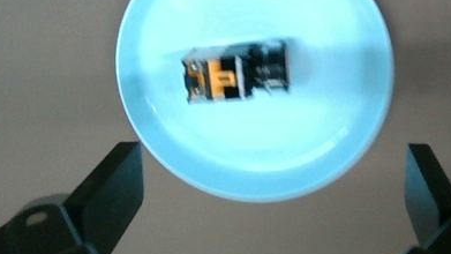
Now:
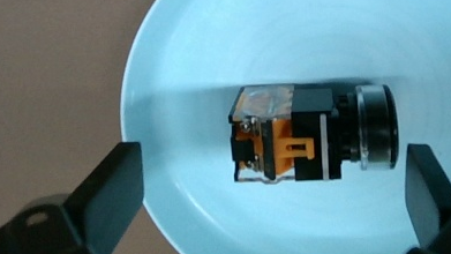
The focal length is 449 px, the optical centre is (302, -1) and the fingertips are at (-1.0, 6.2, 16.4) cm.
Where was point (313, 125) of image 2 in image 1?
[232, 63]
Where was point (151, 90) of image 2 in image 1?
[135, 53]
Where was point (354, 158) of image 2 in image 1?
[261, 85]
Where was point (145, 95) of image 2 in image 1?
[132, 56]
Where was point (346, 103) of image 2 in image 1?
[255, 50]
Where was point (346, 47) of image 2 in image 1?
[261, 19]
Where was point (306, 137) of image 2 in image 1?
[228, 70]
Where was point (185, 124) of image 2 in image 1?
[158, 73]
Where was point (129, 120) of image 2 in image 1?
[121, 71]
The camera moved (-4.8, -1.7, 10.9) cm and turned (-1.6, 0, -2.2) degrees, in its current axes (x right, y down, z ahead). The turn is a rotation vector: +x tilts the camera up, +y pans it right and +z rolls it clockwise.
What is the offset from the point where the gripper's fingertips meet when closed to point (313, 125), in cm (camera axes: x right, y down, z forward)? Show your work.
In image 1: (232, 63)
Lens distortion: small
With the camera's turn undone = (232, 63) rotated by (1.6, 0, 2.2) degrees = (230, 48)
Disparity in x = 230 - 313 = -83 px
Pixels from centre = 230 - 302 = -72 px
Depth = (focal length * move right - pixels from centre * move ahead) / disparity = (449 * (-4.8) - (-72) * 10.9) / (-83) = (-2155.2 - (-784.8)) / (-83) = -1370.4 / (-83) = 16.5 cm
Right of the camera = (x - centre x) * depth / focal length = (313 - 302) * 16.5 / 449 = 0.4 cm
Down from the camera = (y - centre y) * depth / focal length = (125 - (-1)) * 16.5 / 449 = 4.6 cm
Offset = (right, down, depth) - fingertips = (0.4, 4.6, 16.5) - (-1.0, 6.2, 16.4) = (1.4, -1.6, 0.1) cm
If I closed now, would that point be between the fingertips? maybe
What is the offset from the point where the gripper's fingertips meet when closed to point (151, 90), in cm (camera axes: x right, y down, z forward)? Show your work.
In image 1: (135, 53)
Lens distortion: small
With the camera's turn undone = (135, 53) rotated by (1.6, 0, 2.2) degrees = (134, 34)
Disparity in y = 34 - 90 = -56 px
Pixels from centre = 34 - (-1) = 35 px
Depth = (focal length * move down - pixels from centre * move ahead) / disparity = (449 * (-1.7) - 35 * 10.9) / (-56) = (-763.3 - 381.5) / (-56) = -1144.8 / (-56) = 20.4 cm
Right of the camera = (x - centre x) * depth / focal length = (151 - 302) * 20.4 / 449 = -6.9 cm
Down from the camera = (y - centre y) * depth / focal length = (90 - (-1)) * 20.4 / 449 = 4.1 cm
Offset = (right, down, depth) - fingertips = (-6.9, 4.1, 20.4) - (-1.0, 6.2, 16.4) = (-5.9, -2.1, 4.0) cm
If I closed now, would that point be between the fingertips? no
